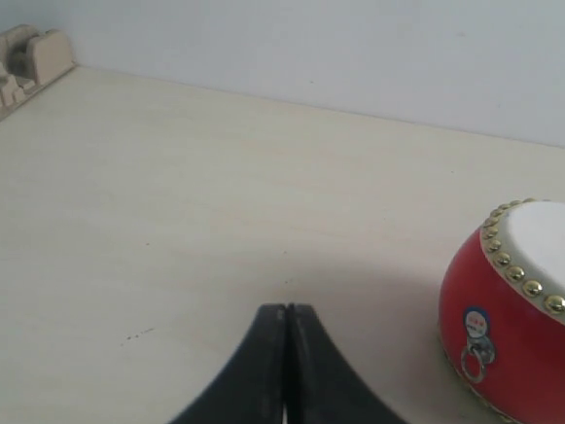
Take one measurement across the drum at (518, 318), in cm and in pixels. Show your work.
Actual span ~ 13.6 cm
Edge pixels: (518, 201), (518, 423)
Span in the image = 423 - 201 = 222 px
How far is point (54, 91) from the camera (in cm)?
61.2
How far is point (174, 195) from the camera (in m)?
0.461
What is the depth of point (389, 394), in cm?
31.1
